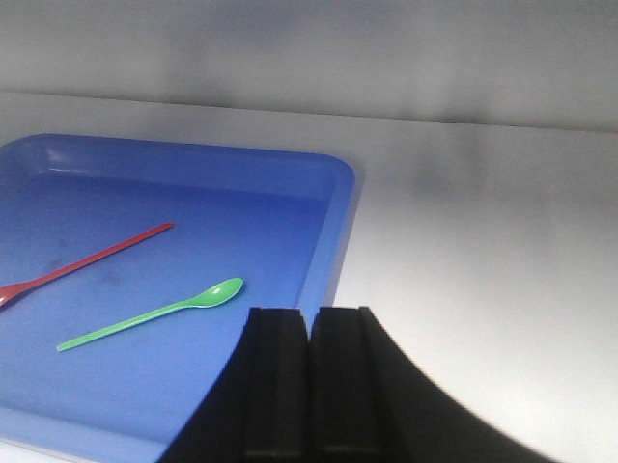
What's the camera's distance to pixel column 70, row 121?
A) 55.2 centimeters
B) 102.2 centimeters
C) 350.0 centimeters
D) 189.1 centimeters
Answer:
A)
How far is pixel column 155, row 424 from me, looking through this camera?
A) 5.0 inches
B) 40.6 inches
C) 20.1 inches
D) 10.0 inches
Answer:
D)
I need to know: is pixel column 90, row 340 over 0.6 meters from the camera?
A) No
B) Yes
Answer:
A)
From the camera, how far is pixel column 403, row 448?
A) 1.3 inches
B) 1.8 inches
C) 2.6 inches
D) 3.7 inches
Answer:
C)
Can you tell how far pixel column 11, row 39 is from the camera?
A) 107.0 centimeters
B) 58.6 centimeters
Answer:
B)
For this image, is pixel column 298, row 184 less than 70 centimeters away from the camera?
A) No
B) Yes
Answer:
B)
